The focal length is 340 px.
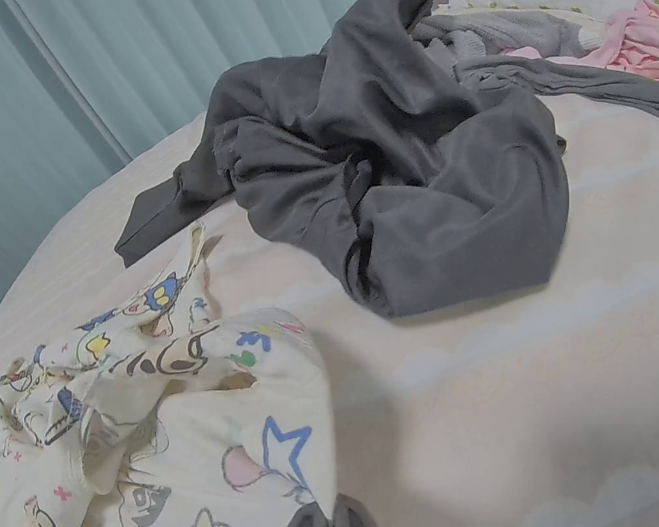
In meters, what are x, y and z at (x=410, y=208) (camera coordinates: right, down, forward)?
(0.038, -0.027, 0.161)

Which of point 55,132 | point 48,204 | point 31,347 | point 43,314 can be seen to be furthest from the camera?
point 48,204

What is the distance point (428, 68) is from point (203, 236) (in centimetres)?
21.5

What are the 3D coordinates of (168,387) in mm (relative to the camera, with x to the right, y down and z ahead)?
(-77, 57, 141)

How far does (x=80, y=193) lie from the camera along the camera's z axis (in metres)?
1.362

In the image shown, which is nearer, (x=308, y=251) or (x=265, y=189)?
(x=308, y=251)

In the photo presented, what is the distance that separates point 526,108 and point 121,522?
0.304 m

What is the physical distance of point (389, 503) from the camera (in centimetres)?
10.1

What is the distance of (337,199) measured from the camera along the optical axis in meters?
0.190

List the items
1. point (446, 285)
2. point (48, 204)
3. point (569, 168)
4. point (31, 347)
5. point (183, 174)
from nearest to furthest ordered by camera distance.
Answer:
point (446, 285) < point (569, 168) < point (183, 174) < point (31, 347) < point (48, 204)

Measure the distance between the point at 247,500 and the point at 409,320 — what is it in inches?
4.23

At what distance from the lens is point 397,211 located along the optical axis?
16.1 cm

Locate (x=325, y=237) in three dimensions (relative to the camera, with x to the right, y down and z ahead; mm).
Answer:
(-2, -14, 183)

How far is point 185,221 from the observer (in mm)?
349

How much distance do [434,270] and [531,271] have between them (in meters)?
0.044

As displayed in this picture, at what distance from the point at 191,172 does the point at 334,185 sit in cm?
18.1

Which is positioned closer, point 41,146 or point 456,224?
point 456,224

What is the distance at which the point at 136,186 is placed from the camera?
2.307 feet

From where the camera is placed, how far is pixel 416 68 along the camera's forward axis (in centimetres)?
18.7

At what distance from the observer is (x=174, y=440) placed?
0.129 m

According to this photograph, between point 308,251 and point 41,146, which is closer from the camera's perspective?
point 308,251

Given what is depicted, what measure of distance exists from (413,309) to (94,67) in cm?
158.3

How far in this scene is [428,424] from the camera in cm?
11.9
